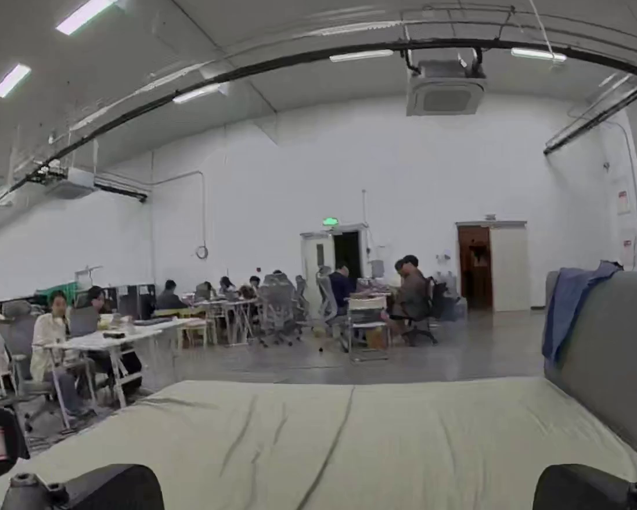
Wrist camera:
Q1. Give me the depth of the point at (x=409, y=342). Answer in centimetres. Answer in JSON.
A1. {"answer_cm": 461.0}

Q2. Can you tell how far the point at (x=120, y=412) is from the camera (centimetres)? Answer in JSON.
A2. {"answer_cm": 124.8}

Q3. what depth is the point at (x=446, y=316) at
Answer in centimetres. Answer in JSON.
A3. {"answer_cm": 590.8}

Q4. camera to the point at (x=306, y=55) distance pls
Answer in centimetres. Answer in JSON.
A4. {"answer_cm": 364.2}

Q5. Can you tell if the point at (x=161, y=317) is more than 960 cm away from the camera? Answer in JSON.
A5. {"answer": false}

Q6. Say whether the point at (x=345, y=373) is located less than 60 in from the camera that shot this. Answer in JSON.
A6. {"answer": false}

